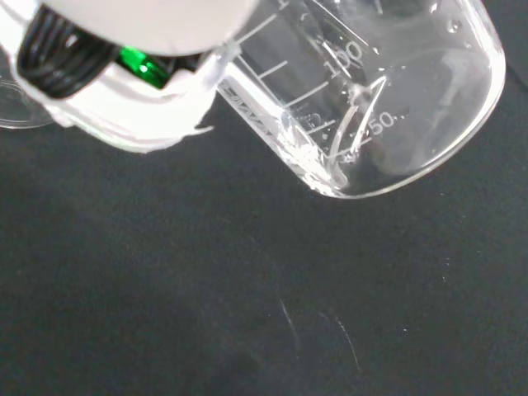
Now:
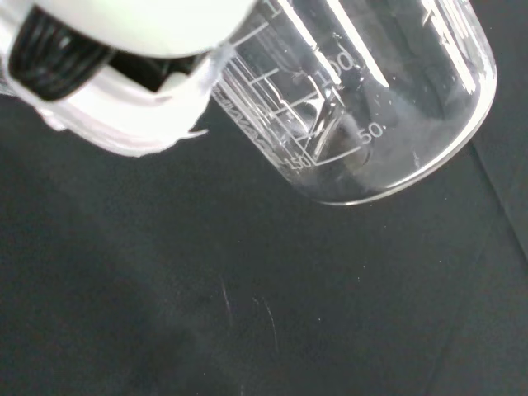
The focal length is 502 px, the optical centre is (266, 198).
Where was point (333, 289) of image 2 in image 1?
[415, 293]
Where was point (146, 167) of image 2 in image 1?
[174, 183]
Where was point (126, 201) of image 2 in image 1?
[157, 221]
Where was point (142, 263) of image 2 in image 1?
[184, 285]
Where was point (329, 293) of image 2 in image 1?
[411, 299]
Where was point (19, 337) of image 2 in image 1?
[56, 378]
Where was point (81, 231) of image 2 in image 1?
[111, 258]
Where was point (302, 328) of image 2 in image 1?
[386, 342]
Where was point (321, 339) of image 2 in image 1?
[412, 353]
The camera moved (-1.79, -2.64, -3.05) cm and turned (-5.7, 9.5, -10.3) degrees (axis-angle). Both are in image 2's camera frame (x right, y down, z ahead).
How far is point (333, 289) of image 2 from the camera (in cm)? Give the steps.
Match in image 1: (415, 293)
Lens distortion: small
Without the rotation = (415, 293) rotated by (5.7, -9.5, 10.3) degrees = (313, 257)
Shift in y = 257 - 289 = -32 px
Pixels from centre = 257 - 198 = 59 px
Depth = (focal length * move down - pixels from centre * move ahead) / shift = (502 * (-2.64) - 59 * (-3.05)) / (-32) = (-1325.28 - (-179.95)) / (-32) = -1145.33 / (-32) = 35.8 cm
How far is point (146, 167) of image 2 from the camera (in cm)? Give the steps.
Match in image 1: (174, 183)
Lens distortion: small
Without the rotation = (174, 183) rotated by (5.7, -9.5, 10.3) degrees = (93, 106)
Shift in y = 106 - 167 = -61 px
Pixels from centre = 106 - 198 = -92 px
Depth = (focal length * move down - pixels from centre * move ahead) / shift = (502 * (-2.64) - (-92) * (-3.05)) / (-61) = (-1325.28 - 280.6) / (-61) = -1605.88 / (-61) = 26.3 cm
